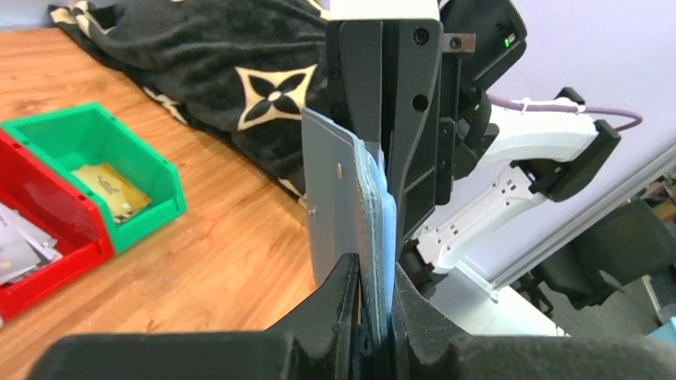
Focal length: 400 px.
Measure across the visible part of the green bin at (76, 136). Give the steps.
Real size ≈ 18.5 cm
Edge pixels: (54, 112), (160, 226)
Apparent size = √((160 - 54)² + (226 - 112)²) = 156 px
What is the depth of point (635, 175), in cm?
77.0
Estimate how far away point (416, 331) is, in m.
0.080
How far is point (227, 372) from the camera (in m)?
0.032
